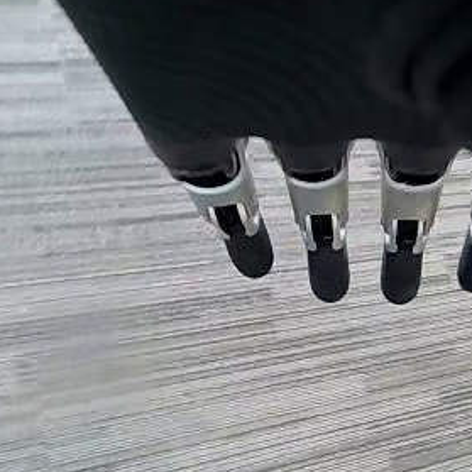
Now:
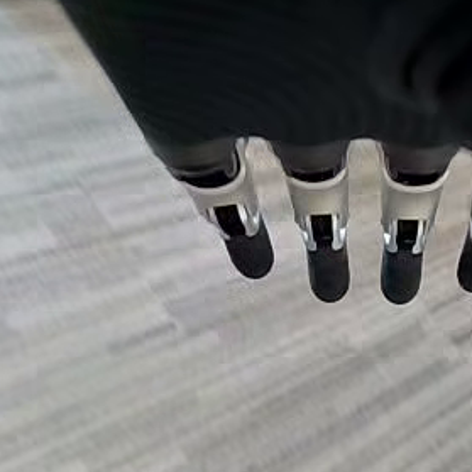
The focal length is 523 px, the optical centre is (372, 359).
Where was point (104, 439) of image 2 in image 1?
[388, 364]
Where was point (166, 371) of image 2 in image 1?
[442, 321]
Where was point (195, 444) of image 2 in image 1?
[453, 393]
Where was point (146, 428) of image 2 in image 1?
[420, 366]
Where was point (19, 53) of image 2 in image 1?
out of view
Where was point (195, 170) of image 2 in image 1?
on the gripper
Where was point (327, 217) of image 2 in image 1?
on the gripper
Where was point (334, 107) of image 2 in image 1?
on the gripper
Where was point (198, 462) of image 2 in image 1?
[453, 410]
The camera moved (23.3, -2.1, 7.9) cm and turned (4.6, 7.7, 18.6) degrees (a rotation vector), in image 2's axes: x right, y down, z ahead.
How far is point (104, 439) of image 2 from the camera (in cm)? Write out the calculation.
In image 1: (388, 364)
Lens distortion: small
Corrected for the turn = (388, 364) rotated by (-4.6, -7.7, -18.6) degrees = (326, 412)
Parallax in x = 326 - 104 = 222 px
Pixels from centre = 326 - 372 = -46 px
Depth = (focal length · move right - pixels from centre · move ahead) / parallax = (523 · 23.3 - (-46) · 7.9) / 222 = (12185.9 - (-363.4)) / 222 = 12549.3 / 222 = 56.5 cm
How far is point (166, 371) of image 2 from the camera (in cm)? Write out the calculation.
In image 1: (442, 321)
Lens distortion: small
Corrected for the turn = (442, 321) rotated by (-4.6, -7.7, -18.6) degrees = (364, 354)
Parallax in x = 364 - 166 = 198 px
Pixels from centre = 364 - 372 = -8 px
Depth = (focal length · move right - pixels from centre · move ahead) / parallax = (523 · 23.3 - (-8) · 7.9) / 198 = (12185.9 - (-63.2)) / 198 = 12249.1 / 198 = 61.9 cm
